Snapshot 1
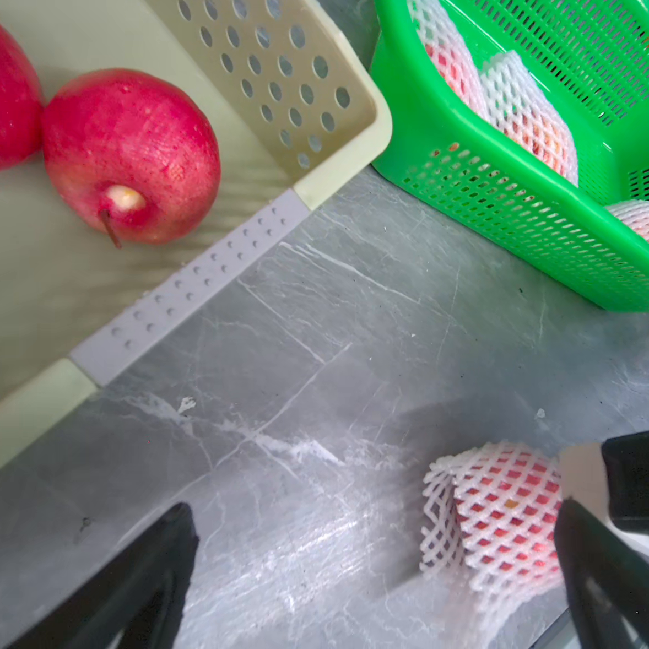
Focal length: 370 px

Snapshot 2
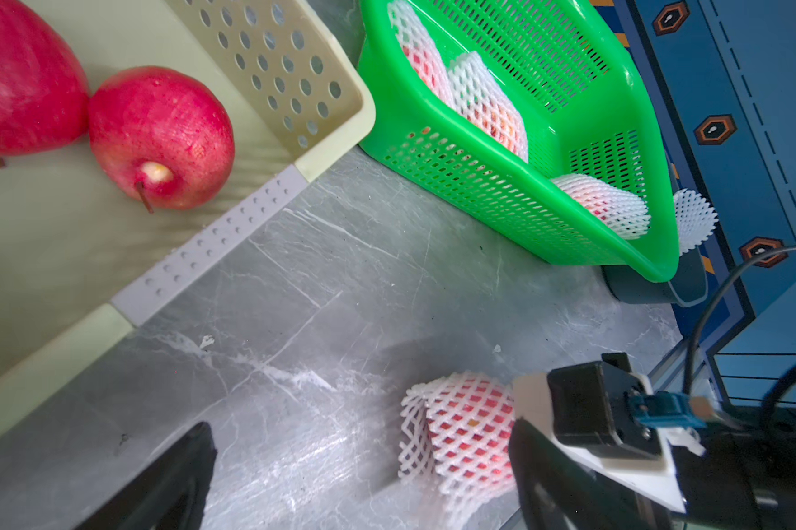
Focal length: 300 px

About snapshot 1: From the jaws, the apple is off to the left as seen in the photo.
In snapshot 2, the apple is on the left.
